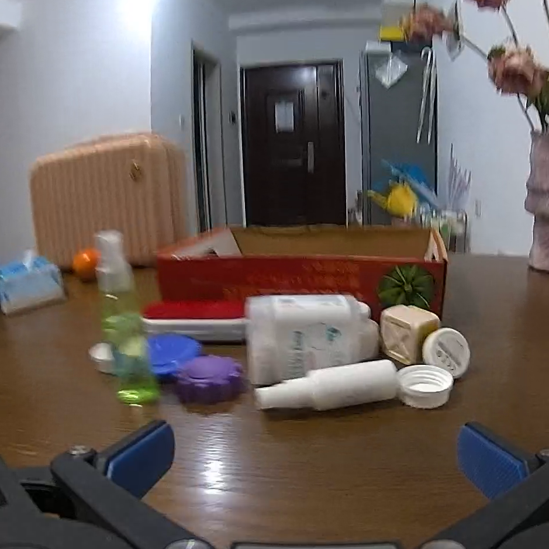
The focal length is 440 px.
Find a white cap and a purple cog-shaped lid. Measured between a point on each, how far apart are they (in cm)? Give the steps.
White cap: at (444, 347), depth ~ 33.4 cm
Purple cog-shaped lid: at (207, 379), depth ~ 31.5 cm
Offset across the image ~ 18.4 cm
Depth offset = 33.4 - 31.5 = 1.9 cm
Straight-line distance = sqrt(offset across the image**2 + depth offset**2) = sqrt(18.4**2 + 1.9**2) = 18.5 cm
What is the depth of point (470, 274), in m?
0.647
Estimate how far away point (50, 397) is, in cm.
31.5
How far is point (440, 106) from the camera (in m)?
2.737
